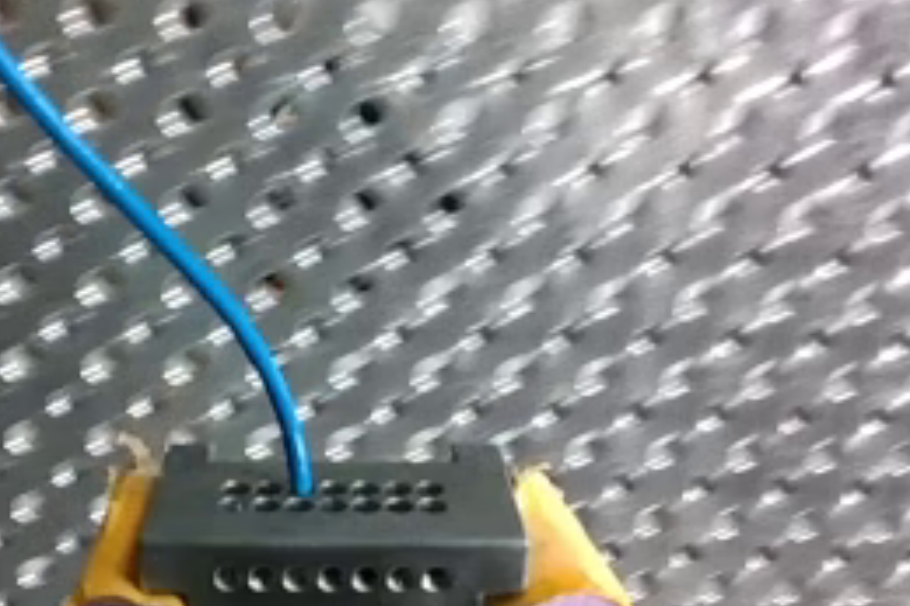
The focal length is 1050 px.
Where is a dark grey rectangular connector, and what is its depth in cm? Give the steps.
Position in the image: (341, 523)
Opposite edges: (142, 529), (523, 534)
Size in the image = √((523 - 142)² + (534 - 529)²) = 381 px
Actual size ≈ 4.1 cm
Distance = focal length × actual size / size in the image = 1050 × 4.1 / 381 = 11.3 cm
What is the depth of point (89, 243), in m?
0.245
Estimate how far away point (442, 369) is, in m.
0.257
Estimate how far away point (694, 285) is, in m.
0.247
